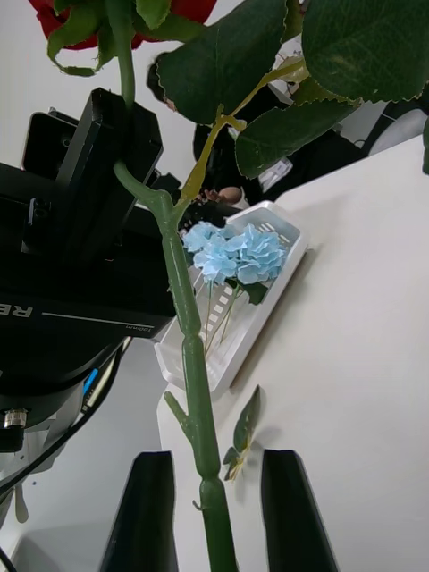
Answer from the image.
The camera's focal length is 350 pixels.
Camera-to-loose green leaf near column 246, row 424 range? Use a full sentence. Relative to the camera, the loose green leaf near column 246, row 424 sits at a depth of 52.0 cm.
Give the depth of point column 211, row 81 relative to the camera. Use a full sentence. The estimated depth of point column 211, row 81 from the camera is 8.9 cm.
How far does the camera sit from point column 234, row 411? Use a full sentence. The camera sees point column 234, row 411 at a depth of 58.4 cm.
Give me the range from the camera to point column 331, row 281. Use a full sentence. From the viewpoint of this photo, point column 331, row 281 is 53.2 cm away.
